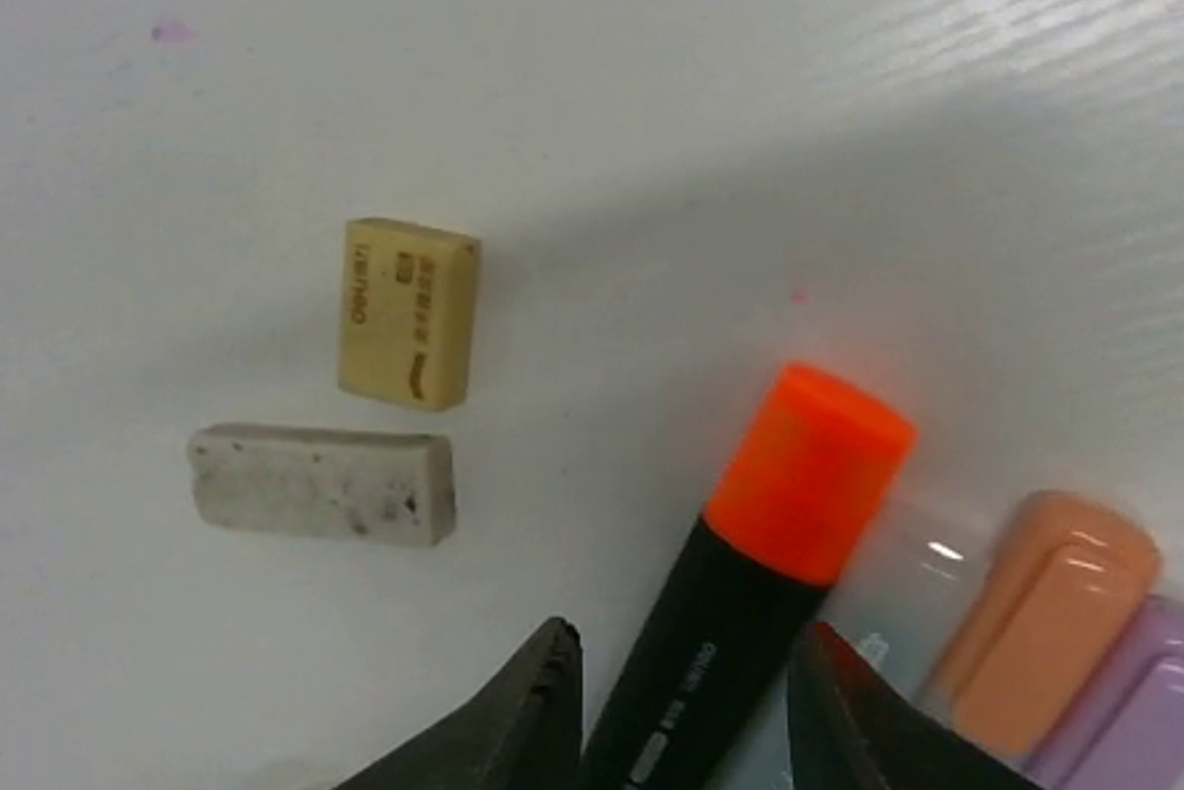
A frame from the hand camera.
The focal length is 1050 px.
straight-line distance the orange highlighter at column 1073, row 567 to the stubby black highlighter at column 767, row 551 (millimetres)	50
the beige eraser at column 411, row 275 measured width (millimetres)	23
